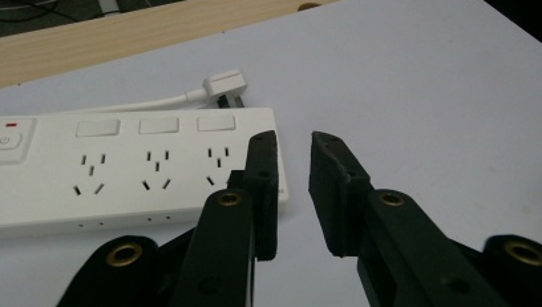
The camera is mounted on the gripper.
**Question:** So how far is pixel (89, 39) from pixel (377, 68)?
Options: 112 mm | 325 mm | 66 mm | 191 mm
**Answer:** 325 mm

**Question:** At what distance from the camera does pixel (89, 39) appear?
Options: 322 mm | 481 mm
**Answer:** 322 mm

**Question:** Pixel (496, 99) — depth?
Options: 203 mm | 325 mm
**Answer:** 325 mm

